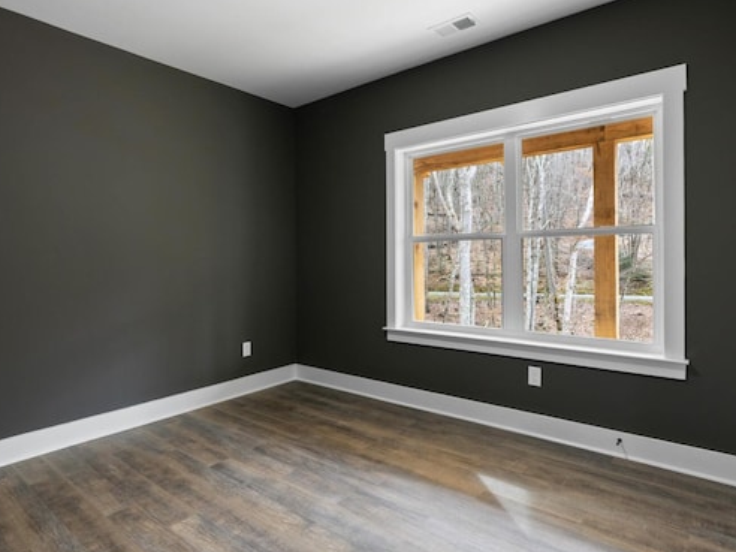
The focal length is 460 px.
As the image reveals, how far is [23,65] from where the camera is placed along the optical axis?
2.63 m

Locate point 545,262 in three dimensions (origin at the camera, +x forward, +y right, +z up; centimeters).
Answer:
(324, 121, 10)

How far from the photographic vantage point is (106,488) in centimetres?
232

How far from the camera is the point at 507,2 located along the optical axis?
274 cm

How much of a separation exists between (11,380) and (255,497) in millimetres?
1674

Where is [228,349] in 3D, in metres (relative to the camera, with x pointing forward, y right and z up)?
(3.91, -1.23, -0.63)

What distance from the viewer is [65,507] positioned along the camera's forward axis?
2.13 metres

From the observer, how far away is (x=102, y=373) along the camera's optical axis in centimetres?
305

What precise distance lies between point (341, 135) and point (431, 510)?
10.3 feet

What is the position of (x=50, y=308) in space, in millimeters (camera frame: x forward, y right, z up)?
(2784, -2033, -209)

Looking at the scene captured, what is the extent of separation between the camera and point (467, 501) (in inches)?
90.8

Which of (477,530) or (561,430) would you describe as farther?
(561,430)

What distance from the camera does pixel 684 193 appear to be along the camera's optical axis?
261cm

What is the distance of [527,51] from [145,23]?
2.51 metres

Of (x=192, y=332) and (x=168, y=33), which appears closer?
(x=168, y=33)

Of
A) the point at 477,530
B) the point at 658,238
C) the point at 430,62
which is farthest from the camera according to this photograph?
the point at 430,62

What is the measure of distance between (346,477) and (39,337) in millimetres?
2072

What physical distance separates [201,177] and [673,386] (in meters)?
3.55

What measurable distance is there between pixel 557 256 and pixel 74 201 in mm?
3266

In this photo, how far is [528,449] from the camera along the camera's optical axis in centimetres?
293

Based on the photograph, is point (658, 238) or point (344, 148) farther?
point (344, 148)

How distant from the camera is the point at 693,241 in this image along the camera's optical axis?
8.56 ft

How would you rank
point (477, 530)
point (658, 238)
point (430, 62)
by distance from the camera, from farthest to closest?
point (430, 62)
point (658, 238)
point (477, 530)
